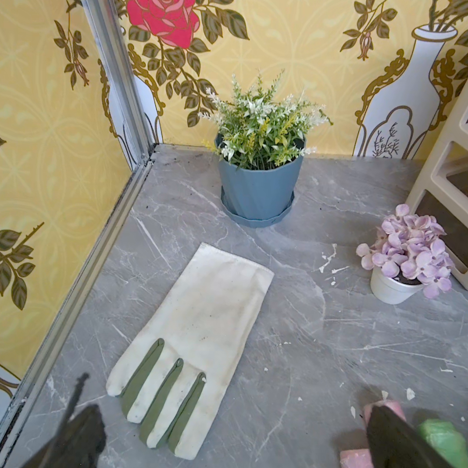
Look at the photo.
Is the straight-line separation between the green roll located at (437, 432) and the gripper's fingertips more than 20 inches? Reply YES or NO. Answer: NO
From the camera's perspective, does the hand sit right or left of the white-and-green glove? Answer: right
